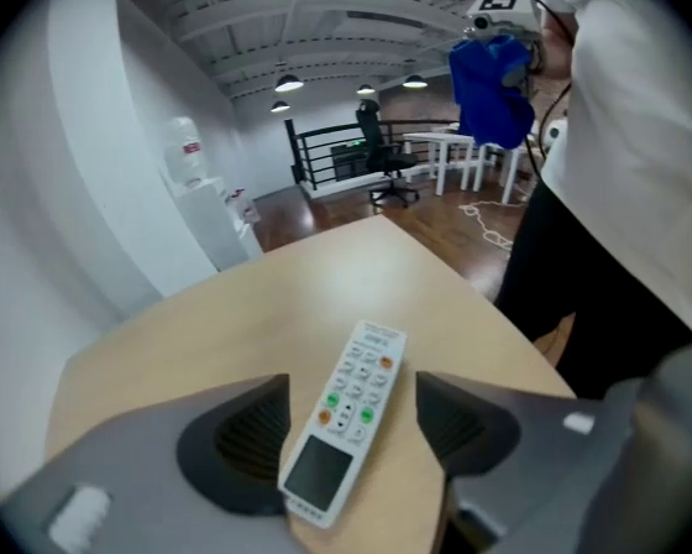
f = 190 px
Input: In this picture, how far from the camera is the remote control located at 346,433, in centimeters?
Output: 9.5 centimeters or so.
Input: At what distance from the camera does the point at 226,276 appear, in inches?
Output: I'd estimate 9.5 inches.
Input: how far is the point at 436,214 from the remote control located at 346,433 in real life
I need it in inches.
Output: Around 77.0 inches, point to point.
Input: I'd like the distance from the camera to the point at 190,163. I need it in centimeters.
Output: Around 84.7 centimeters.
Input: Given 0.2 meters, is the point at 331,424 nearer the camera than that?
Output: Yep.
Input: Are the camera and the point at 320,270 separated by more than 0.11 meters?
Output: Yep.
